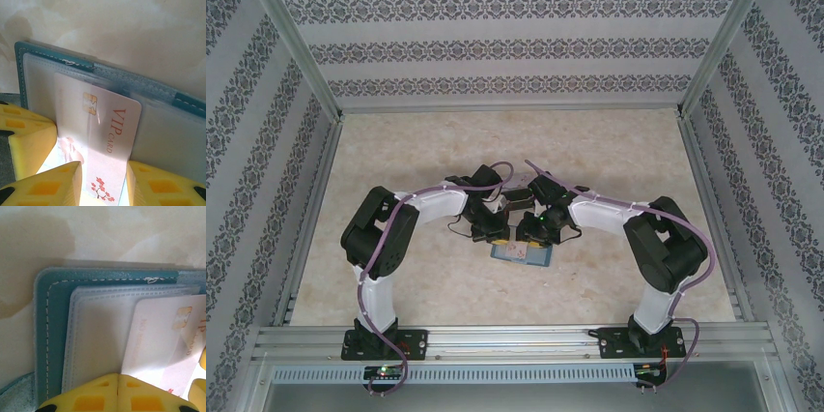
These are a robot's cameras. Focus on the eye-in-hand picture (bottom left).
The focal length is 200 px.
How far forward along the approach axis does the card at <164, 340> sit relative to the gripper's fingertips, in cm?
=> 1.0 cm
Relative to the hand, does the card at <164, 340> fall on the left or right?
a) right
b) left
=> a
